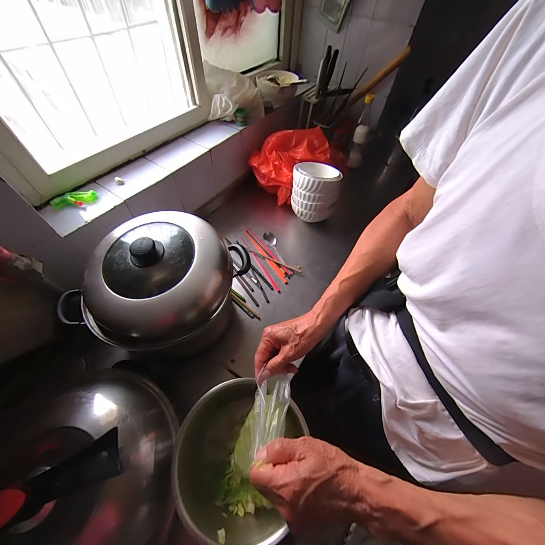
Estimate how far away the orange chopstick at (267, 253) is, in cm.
75.0
